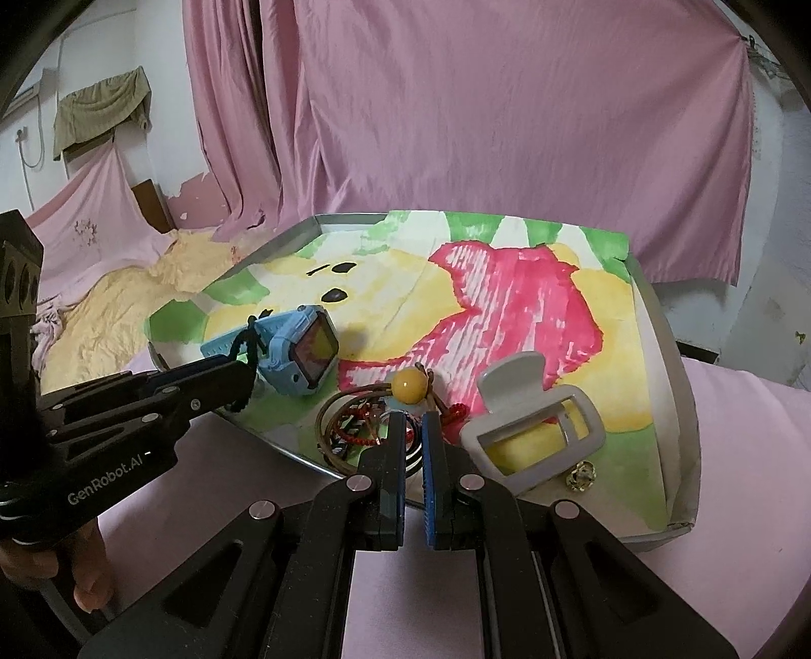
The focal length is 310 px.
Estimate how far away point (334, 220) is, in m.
0.34
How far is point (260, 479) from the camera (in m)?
0.14
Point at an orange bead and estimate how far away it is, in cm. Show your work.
Pixel: (409, 383)
Edges: (391, 386), (428, 386)
Size in pixels = 428 - 391 = 37 px
True size ≈ 1.7 cm
Depth = focal length × true size / size in pixels = 310 × 1.7 / 37 = 14.2 cm
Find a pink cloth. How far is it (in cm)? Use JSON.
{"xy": [606, 115], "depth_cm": 51.7}
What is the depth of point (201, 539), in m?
0.11
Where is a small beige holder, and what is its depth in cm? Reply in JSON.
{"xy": [511, 388], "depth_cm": 12.4}
